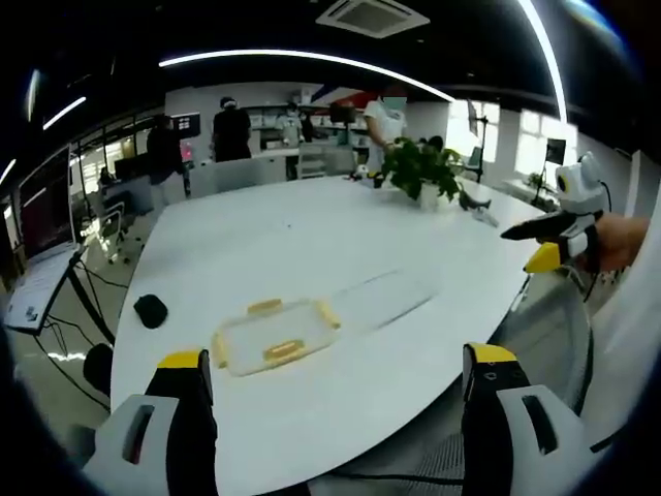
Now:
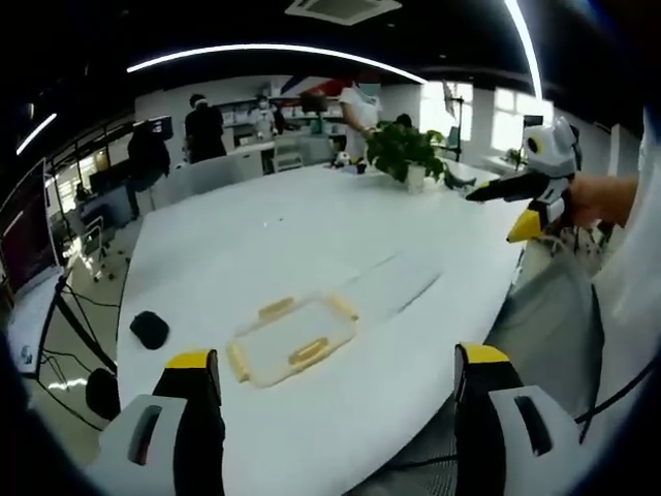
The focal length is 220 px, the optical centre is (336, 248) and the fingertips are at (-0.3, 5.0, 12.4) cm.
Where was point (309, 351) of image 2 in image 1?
[283, 350]
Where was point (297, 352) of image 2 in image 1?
[272, 349]
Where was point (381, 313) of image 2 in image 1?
[365, 325]
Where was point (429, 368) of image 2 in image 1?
[408, 382]
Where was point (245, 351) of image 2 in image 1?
[228, 342]
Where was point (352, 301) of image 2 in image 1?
[337, 311]
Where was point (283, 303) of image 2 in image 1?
[270, 303]
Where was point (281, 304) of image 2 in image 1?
[268, 304]
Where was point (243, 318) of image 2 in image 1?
[233, 311]
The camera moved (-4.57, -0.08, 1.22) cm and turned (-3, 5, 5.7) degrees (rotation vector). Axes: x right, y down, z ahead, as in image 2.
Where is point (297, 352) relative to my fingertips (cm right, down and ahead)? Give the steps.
Same point in image 1: (272, 349)
Lens distortion: too large to triangulate
Depth ≈ 24.9 cm
Right of the camera ≈ -4.7 cm
Down from the camera ≈ 12.9 cm
From the fingertips = (right, down, depth) - fingertips = (-4.7, 12.9, 24.9) - (-0.3, 5.0, 12.4) = (-4.4, 7.9, 12.5) cm
Between the fingers? no
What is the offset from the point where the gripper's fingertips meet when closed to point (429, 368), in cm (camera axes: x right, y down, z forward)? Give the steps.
Same point in image 1: (408, 382)
Lens distortion: too large to triangulate
Depth ≈ 25.2 cm
Right of the camera ≈ 12.9 cm
Down from the camera ≈ 16.6 cm
From the fingertips = (right, down, depth) - fingertips = (12.9, 16.6, 25.2) - (-0.3, 5.0, 12.4) = (13.2, 11.6, 12.8) cm
Between the fingers? no
